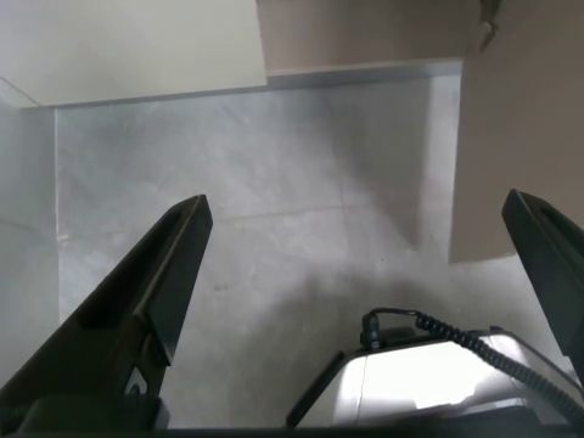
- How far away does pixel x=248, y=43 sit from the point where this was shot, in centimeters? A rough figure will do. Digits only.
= 65
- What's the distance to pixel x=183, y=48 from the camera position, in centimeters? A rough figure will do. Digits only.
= 64
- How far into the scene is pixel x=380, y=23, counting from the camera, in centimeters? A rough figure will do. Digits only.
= 73
